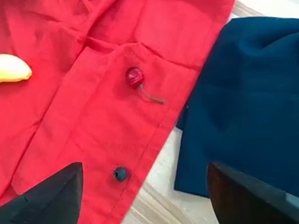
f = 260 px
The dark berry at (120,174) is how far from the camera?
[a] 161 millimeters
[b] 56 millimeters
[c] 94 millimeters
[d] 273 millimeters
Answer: [d]
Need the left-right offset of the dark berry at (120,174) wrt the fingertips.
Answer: left: 14 millimeters
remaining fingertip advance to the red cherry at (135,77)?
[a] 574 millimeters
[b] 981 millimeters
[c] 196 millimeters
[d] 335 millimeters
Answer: [c]
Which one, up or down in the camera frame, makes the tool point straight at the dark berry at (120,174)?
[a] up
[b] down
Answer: [b]
